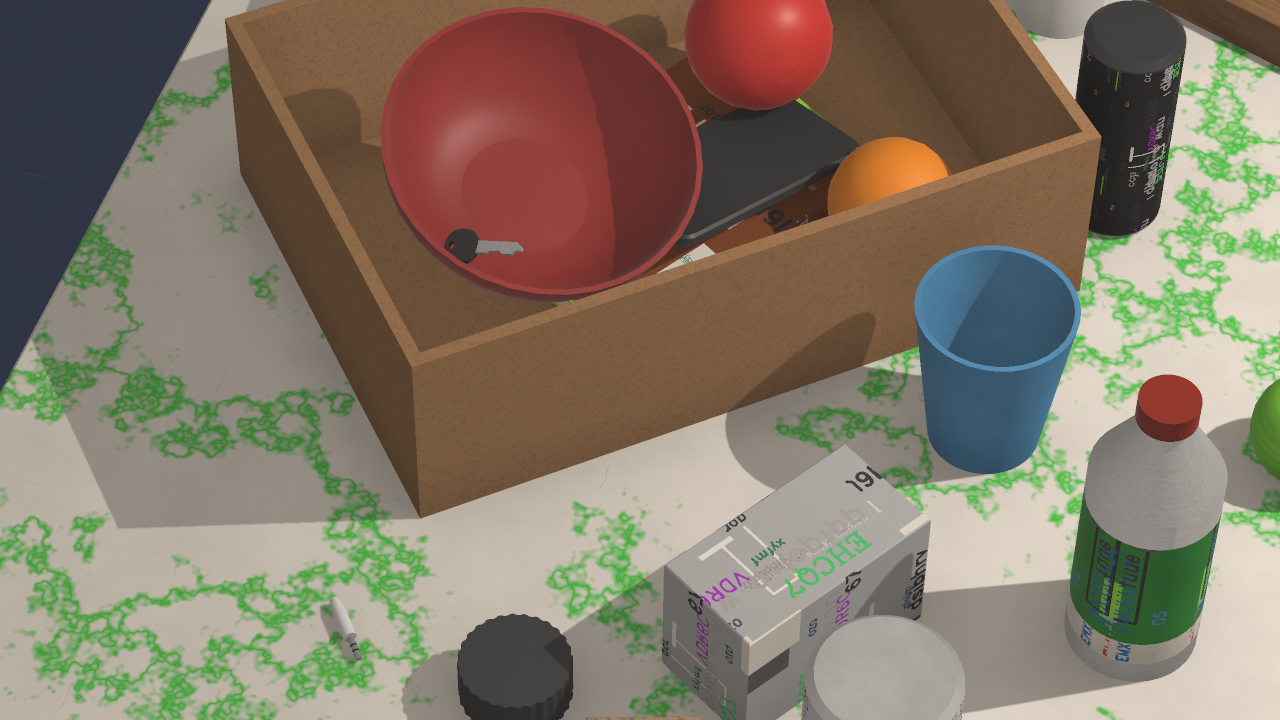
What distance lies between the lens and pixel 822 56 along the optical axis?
6.993 feet

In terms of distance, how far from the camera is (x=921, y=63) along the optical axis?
2212 mm

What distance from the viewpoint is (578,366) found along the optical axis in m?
1.983

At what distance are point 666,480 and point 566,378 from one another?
0.089 m

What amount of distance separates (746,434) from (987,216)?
16.8cm

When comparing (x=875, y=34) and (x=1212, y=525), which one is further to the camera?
(x=875, y=34)

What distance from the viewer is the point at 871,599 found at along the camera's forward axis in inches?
75.96

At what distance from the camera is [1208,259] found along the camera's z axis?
213.6 cm

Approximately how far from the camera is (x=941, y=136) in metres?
2.189

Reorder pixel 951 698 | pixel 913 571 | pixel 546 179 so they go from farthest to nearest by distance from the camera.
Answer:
pixel 546 179 → pixel 913 571 → pixel 951 698

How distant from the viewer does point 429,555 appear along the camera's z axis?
2004 mm

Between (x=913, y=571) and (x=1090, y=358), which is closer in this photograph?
(x=913, y=571)

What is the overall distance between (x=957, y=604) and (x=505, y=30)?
38.4cm

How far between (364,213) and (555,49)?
14.7 centimetres

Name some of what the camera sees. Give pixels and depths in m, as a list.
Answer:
- cup [995, 330]: 2.046 m
- can [1130, 108]: 2.065 m

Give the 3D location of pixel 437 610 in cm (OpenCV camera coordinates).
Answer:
(-10.1, 12.5, 198.2)

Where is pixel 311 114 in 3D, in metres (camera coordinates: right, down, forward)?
(-0.178, -0.133, 2.149)

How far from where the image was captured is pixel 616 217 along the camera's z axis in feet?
6.827
